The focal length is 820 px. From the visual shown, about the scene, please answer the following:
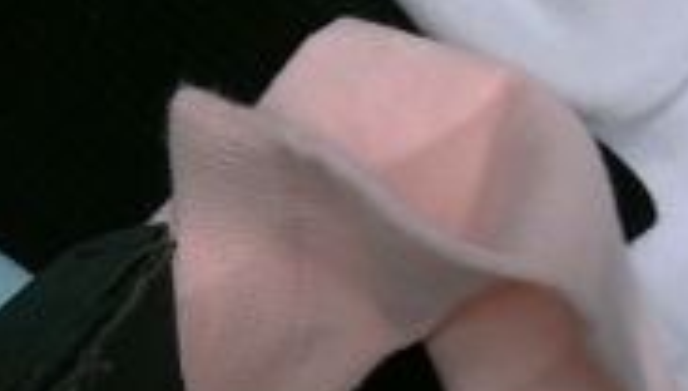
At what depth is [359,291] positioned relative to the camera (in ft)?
0.40

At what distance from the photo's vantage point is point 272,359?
123 mm

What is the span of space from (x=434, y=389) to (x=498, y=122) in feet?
0.17

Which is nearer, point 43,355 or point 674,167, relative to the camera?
point 43,355

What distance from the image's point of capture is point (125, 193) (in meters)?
0.15

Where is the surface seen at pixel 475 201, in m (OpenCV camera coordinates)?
(0.020, 0.001, 0.119)

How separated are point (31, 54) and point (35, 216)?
0.094 ft

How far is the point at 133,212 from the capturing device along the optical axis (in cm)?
15.0

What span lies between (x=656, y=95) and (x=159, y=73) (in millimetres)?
90

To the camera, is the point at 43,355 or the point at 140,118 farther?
the point at 140,118

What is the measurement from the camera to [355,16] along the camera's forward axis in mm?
146

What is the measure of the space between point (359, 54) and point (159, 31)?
0.04 metres

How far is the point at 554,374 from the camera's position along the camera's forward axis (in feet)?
0.43

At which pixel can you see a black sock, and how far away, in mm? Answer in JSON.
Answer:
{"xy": [28, 62], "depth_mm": 149}

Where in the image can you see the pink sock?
(453, 287)

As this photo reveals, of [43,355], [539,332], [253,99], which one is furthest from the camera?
[253,99]

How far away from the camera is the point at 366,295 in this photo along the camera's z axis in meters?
0.12

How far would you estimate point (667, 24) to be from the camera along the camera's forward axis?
0.14m

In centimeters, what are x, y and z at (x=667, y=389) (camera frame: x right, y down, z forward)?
(4.9, 2.9, 11.8)
